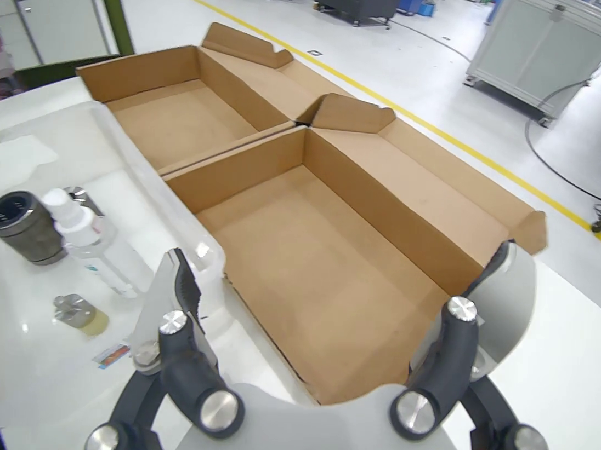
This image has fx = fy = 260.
- the white cap breadth: 1.0 in
- distance camera to the white cap: 7.3 in
- the white cap max extent: 1.8 in
